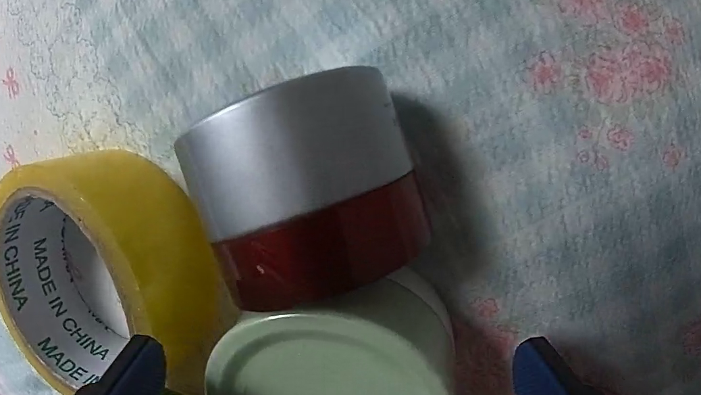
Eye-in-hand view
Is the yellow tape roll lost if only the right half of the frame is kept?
yes
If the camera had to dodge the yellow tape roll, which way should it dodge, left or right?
right
